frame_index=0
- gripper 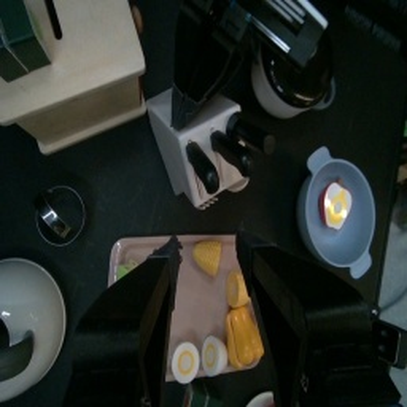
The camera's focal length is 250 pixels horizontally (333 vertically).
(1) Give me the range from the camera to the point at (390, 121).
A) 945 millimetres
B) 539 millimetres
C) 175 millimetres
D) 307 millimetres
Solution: B)
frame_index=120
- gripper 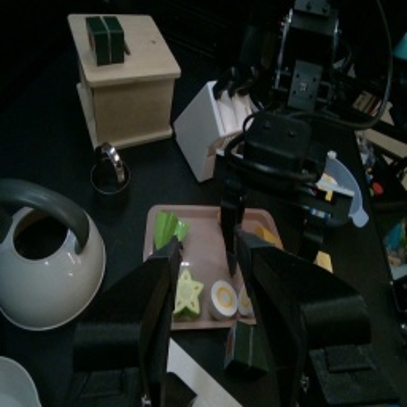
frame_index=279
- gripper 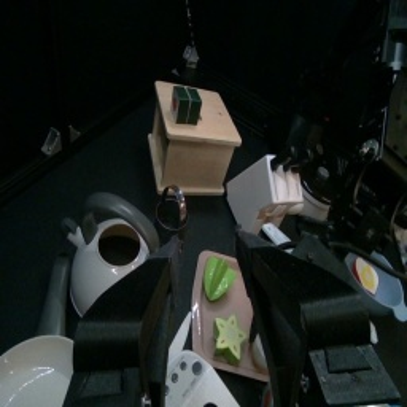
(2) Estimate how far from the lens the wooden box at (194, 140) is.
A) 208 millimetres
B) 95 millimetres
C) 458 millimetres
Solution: C)
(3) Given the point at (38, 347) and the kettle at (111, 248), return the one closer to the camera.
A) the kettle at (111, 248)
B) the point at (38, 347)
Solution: B)
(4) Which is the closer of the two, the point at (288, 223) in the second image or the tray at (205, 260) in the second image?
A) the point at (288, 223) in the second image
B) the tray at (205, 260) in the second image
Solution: B)
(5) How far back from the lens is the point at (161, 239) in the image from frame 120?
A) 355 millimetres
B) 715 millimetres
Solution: A)
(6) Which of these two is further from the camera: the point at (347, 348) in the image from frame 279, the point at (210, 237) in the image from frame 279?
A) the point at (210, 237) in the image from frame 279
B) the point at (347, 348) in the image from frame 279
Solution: A)
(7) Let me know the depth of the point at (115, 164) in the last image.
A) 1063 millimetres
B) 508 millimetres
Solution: B)
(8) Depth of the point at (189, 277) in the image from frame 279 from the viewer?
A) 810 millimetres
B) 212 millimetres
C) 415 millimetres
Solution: C)
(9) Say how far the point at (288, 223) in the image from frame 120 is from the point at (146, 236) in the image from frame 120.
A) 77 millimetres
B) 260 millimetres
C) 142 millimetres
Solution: B)
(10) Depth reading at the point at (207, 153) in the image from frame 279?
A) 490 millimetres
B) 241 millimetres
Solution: A)
